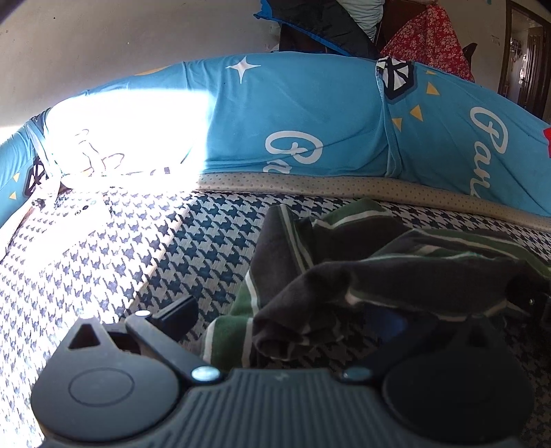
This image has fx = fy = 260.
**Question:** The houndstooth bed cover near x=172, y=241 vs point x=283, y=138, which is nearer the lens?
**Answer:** The houndstooth bed cover near x=172, y=241

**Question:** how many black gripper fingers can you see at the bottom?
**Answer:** there are two.

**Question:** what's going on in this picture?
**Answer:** a dark striped garment or cloth lies crumpled on a black and white patterned bed cover, with a long blue printed bundle of fabric behind it and black gripper fingers in the foreground.

